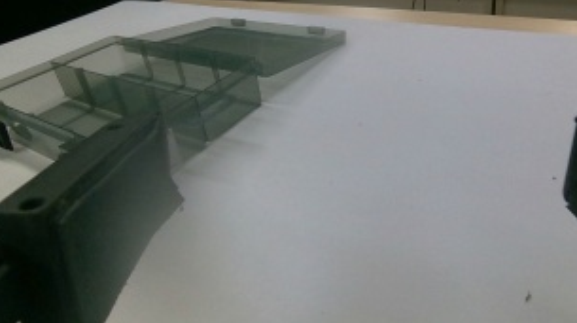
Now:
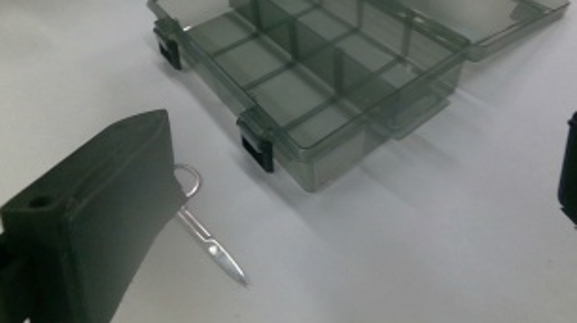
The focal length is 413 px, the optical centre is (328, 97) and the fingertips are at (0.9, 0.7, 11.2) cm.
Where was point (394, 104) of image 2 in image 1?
[192, 108]
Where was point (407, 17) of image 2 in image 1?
[212, 61]
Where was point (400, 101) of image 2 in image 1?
[198, 107]
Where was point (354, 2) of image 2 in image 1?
[174, 66]
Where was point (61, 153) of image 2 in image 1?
out of view
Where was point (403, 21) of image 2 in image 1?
[210, 65]
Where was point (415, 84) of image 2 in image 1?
[209, 92]
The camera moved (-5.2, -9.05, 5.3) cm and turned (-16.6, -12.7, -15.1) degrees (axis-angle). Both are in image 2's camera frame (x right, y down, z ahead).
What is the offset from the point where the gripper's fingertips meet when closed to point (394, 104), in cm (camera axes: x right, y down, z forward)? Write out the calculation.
Same point in image 1: (192, 108)
Lens distortion: small
Without the rotation = (192, 108) rotated by (16.6, 12.7, 15.1) degrees = (301, -35)
Shift in y = -35 − 104 = -139 px
Pixels from centre = -35 − 97 = -132 px
Depth = (focal length × move down − pixels from centre × move ahead) ÷ shift = (413 × (-9.05) − (-132) × 5.3) ÷ (-139) = (-3737.65 − (-699.6)) ÷ (-139) = -3038.05 ÷ (-139) = 21.9 cm
Right of the camera = (x − centre x) × depth ÷ focal length = (394 − 328) × 21.9 ÷ 413 = 3.5 cm
Down from the camera = (y − centre y) × depth ÷ focal length = (104 − 97) × 21.9 ÷ 413 = 0.4 cm
From the fingertips = (right, down, depth) − fingertips = (3.5, 0.4, 21.9) − (0.9, 0.7, 11.2) = (2.6, -0.3, 10.7) cm
Would the fingertips close on that exact spot? no
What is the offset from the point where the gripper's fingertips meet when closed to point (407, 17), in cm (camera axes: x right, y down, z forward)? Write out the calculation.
Same point in image 1: (212, 61)
Lens distortion: small
Without the rotation = (212, 61) rotated by (16.6, 12.7, 15.1) degrees = (331, -81)
Shift in y = -81 − 17 = -98 px
Pixels from centre = -81 − 97 = -178 px
Depth = (focal length × move down − pixels from centre × move ahead) ÷ shift = (413 × (-9.05) − (-178) × 5.3) ÷ (-98) = (-3737.65 − (-943.4)) ÷ (-98) = -2794.25 ÷ (-98) = 28.5 cm
Right of the camera = (x − centre x) × depth ÷ focal length = (407 − 328) × 28.5 ÷ 413 = 5.5 cm
Down from the camera = (y − centre y) × depth ÷ focal length = (17 − 97) × 28.5 ÷ 413 = -5.5 cm
From the fingertips = (right, down, depth) − fingertips = (5.5, -5.5, 28.5) − (0.9, 0.7, 11.2) = (4.6, -6.2, 17.3) cm
Would the fingertips close on that exact spot? no
